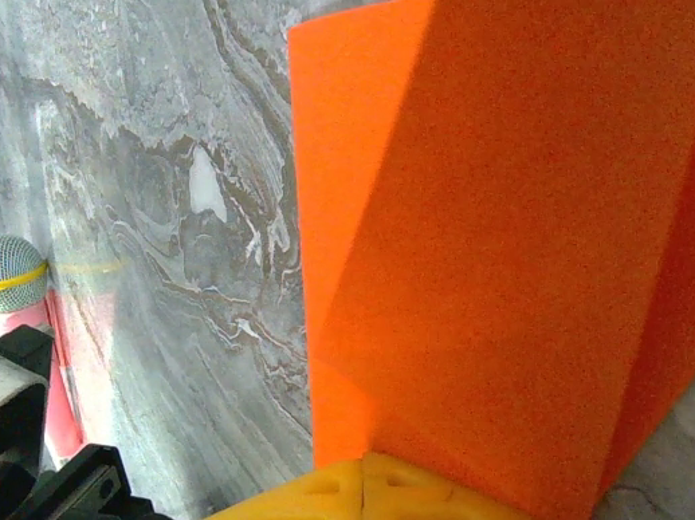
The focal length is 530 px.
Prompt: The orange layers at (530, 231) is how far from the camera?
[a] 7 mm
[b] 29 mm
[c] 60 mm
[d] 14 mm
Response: c

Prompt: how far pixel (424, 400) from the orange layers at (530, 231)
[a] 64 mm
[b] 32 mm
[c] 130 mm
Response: b

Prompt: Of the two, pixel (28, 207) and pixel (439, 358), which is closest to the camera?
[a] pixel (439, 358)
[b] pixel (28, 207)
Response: a

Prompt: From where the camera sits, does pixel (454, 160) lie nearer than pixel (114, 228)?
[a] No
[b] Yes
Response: b

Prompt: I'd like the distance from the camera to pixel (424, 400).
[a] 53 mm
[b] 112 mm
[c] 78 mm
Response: c

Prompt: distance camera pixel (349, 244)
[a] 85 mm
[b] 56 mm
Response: a

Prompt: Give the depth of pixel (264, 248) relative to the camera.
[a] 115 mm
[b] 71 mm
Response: a

